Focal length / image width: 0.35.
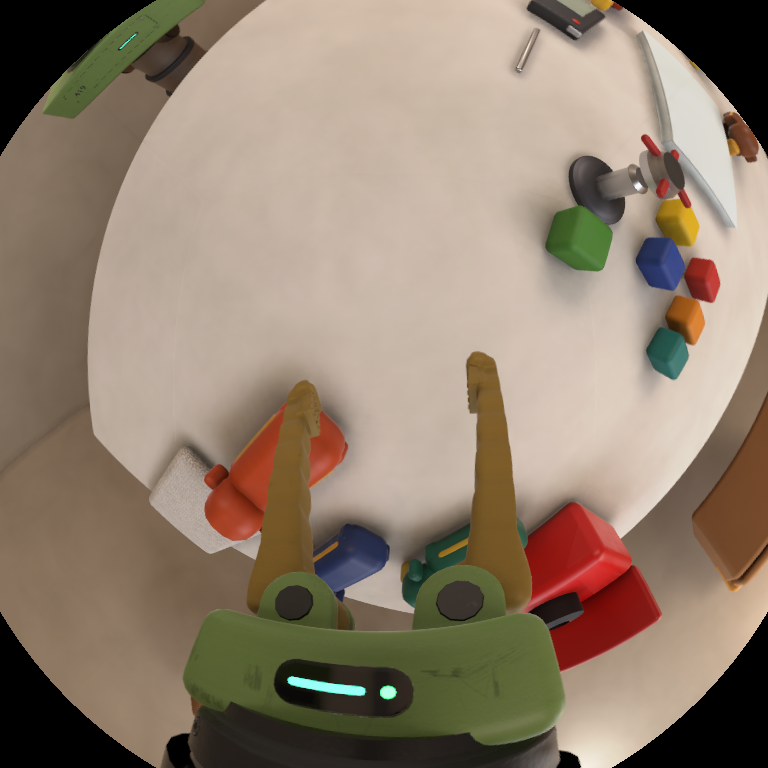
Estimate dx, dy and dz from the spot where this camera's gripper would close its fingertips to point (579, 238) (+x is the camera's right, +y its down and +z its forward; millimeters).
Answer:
(154, -118, -18)

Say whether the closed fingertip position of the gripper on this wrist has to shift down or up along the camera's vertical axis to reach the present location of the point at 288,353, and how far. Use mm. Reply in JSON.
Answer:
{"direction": "up", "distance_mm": 30}

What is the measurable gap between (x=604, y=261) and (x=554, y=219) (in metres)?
0.061

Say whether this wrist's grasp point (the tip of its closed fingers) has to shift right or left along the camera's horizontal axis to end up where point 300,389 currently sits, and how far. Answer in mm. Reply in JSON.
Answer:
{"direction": "left", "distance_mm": 56}

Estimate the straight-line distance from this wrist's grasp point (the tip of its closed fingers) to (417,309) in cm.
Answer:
9.4

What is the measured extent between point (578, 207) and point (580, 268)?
0.197 feet

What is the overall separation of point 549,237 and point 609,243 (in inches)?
2.31

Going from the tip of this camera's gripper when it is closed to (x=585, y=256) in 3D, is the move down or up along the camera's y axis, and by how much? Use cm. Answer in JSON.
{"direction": "up", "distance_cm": 10.5}

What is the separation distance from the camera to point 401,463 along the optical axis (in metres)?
0.302

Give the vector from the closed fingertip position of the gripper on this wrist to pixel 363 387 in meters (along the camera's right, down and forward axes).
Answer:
(-0.025, 0.004, 0.094)

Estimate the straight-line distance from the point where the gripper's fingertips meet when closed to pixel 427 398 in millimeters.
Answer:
104

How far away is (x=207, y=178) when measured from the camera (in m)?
0.182

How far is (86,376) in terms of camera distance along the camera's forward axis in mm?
1069

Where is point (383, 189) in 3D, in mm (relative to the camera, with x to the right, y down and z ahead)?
(0, -170, 193)

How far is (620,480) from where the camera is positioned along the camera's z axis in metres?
0.315

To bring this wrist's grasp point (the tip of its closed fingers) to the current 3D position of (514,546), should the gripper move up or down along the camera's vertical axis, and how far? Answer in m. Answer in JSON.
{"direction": "down", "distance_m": 0.038}

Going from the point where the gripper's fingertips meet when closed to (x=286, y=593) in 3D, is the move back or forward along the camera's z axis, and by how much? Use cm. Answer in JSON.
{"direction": "back", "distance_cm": 12.9}

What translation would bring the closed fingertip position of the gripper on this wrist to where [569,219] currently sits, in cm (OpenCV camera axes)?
(15.2, -13.8, -1.5)

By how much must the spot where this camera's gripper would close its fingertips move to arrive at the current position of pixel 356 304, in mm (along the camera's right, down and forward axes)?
(-29, -71, 62)

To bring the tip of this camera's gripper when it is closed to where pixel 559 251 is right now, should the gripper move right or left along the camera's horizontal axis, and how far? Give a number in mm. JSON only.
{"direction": "right", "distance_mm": 149}
